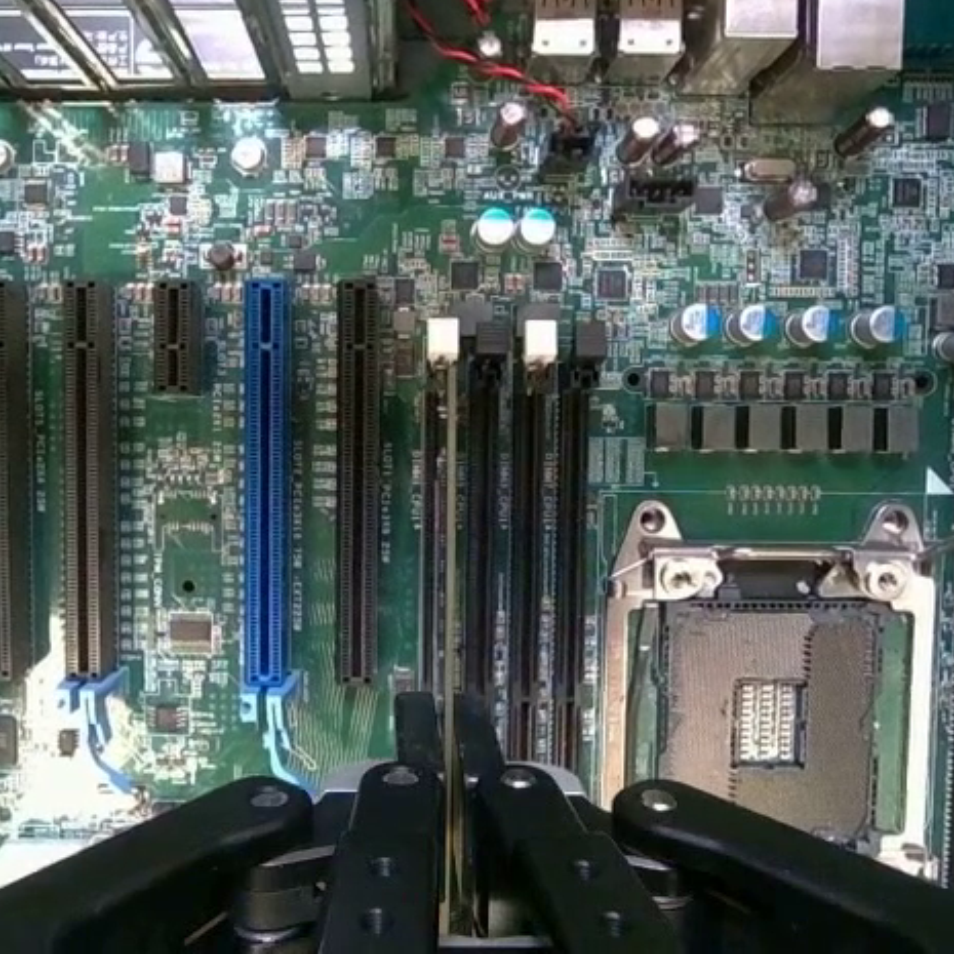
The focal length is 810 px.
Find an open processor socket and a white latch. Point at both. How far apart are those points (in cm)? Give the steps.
Open processor socket: at (762, 708), depth ≈ 18.6 cm
White latch: at (440, 337), depth ≈ 17.0 cm
Offset in the image plane ≈ 11.3 cm
Depth offset = 18.6 - 17.0 = 1.6 cm
Straight-line distance = √(offset in the image plane² + depth offset²) = √(11.3² + 1.6²) = 11.4 cm
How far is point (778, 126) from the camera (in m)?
0.182
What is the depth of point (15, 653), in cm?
18.3
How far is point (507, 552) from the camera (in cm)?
18.6
